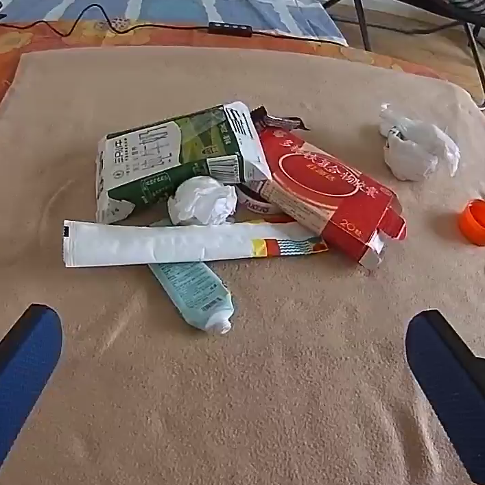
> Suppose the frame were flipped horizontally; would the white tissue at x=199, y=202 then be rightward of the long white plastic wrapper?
No
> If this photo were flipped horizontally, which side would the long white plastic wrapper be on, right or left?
Right
